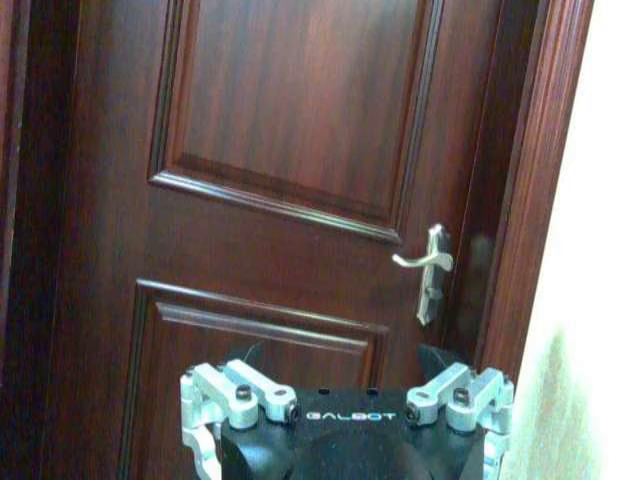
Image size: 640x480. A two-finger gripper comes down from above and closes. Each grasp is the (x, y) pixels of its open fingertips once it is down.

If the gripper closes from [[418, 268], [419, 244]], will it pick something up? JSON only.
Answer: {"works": true}

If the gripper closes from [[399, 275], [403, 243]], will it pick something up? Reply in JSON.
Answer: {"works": true}

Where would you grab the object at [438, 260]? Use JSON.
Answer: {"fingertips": [[416, 269], [418, 245]]}

